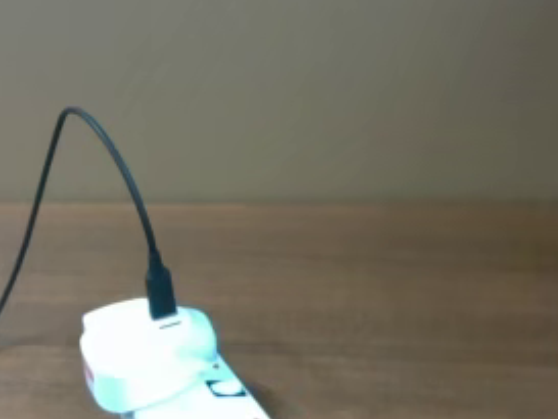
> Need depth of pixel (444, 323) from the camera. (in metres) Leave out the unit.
0.461
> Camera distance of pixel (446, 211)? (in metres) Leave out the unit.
0.632
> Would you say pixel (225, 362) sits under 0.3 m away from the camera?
No
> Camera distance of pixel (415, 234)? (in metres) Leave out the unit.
0.586
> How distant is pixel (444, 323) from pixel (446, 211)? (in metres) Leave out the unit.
0.192
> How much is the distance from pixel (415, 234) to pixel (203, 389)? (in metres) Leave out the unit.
0.291
